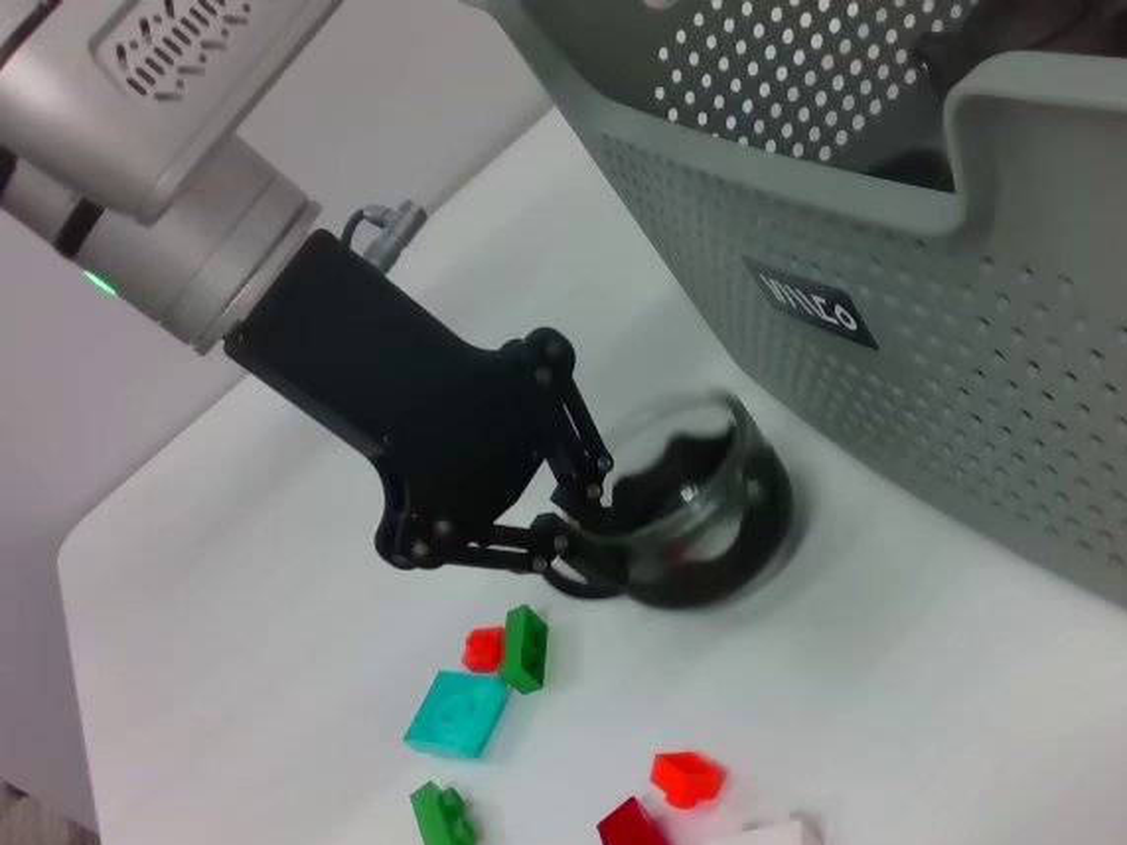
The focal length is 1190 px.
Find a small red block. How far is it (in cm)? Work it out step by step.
Position in the image: (691, 778)
Endpoints: (652, 780), (723, 780)
Apparent size = 723 - 652 = 71 px
Physical size: about 2.2 cm
Depth = focal length * physical size / apparent size = 1190 * 2.2 / 71 = 36.9 cm
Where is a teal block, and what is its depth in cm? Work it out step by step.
Position in the image: (458, 715)
Endpoints: (437, 755), (477, 676)
Apparent size = sqrt((477 - 437)^2 + (755 - 676)^2) = 89 px
Physical size: about 3.2 cm
Depth = focal length * physical size / apparent size = 1190 * 3.2 / 89 = 42.8 cm
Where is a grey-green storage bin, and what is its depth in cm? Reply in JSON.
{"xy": [1054, 384], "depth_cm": 26.0}
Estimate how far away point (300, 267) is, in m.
0.309
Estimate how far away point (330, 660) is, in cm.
53.1
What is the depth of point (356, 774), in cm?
46.9
